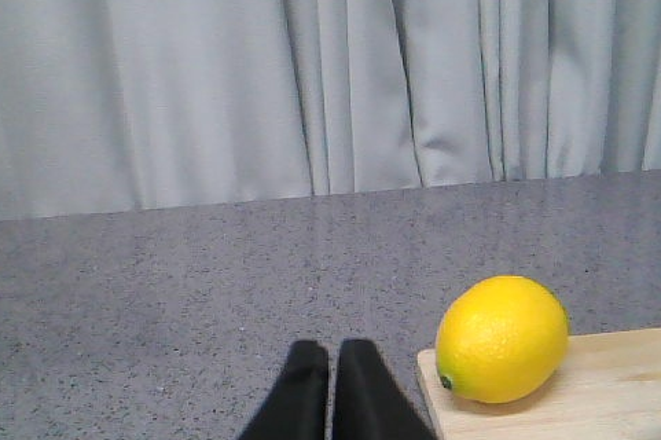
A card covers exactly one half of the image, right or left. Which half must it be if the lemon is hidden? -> right
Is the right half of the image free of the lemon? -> no
